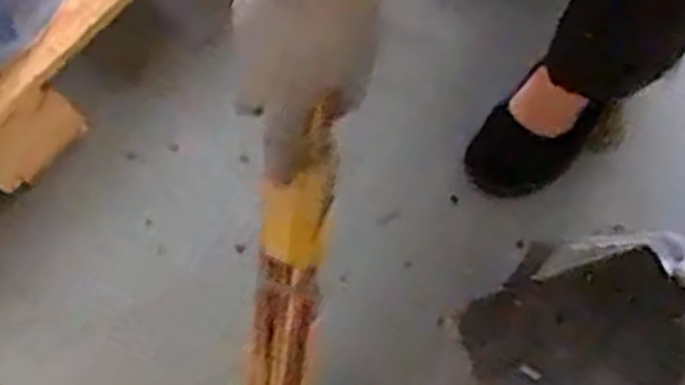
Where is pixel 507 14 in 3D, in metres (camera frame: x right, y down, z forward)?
(0.195, -0.208, 1.054)

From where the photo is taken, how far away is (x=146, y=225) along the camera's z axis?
41.60 inches

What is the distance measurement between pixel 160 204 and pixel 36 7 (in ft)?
0.849

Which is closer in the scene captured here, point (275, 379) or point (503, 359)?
point (275, 379)

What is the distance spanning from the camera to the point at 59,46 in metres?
0.950

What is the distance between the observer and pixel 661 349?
3.032ft

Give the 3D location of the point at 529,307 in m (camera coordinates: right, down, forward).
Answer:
(0.205, 0.126, 0.964)

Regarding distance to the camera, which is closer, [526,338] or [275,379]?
[275,379]

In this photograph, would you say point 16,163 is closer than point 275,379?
No

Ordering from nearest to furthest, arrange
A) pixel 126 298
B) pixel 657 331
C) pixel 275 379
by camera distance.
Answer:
pixel 275 379, pixel 657 331, pixel 126 298

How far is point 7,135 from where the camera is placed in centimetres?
97.2

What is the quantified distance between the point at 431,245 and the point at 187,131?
31.8cm

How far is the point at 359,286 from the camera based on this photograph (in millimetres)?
990

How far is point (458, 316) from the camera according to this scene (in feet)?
3.197

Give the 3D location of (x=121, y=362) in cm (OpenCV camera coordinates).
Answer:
(-24.3, 18.9, 100.8)

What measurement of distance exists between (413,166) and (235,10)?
0.279 m

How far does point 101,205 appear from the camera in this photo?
105.9 cm

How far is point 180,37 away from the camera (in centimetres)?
108.7

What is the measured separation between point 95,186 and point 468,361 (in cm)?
47.0

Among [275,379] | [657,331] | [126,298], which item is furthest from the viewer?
[126,298]

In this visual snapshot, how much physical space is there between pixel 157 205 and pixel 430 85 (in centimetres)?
34.8

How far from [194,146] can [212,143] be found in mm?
21

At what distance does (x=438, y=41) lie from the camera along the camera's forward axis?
1.077 meters
